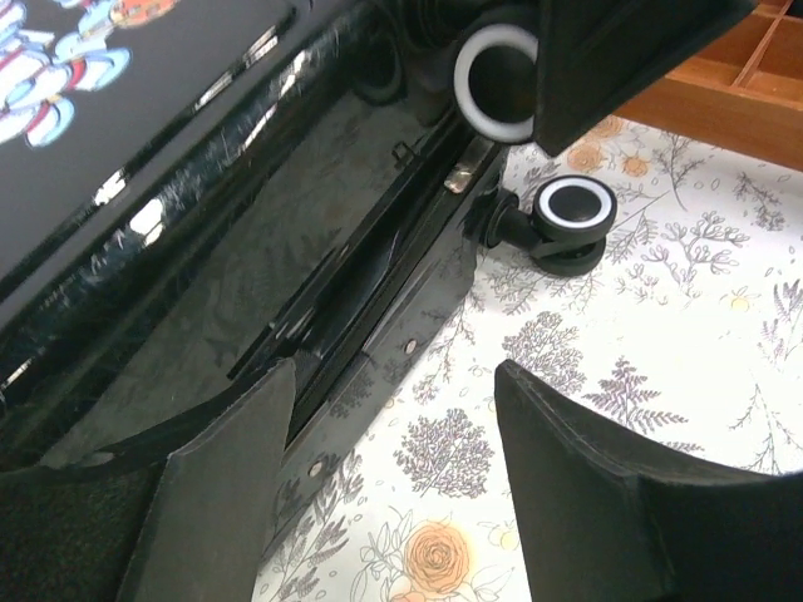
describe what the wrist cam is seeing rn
A large glossy black object with a long channel along its side fills the left of the view, with colourful decoration at the top left corner. It's on a white surface printed with flowers and leaves, and a wooden compartmented piece sits at the top right. Two dark gripper fingers come in from the bottom edge.

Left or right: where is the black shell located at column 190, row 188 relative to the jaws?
left

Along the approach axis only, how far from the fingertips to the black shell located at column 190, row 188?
4.3 centimeters

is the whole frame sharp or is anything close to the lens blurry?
The dark part nearest the lens at the top right is blurry, while the floral surface is fairly clear.

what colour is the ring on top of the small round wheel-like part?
The ring is white.

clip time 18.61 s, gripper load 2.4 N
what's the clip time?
The clip time is 18.61 s.

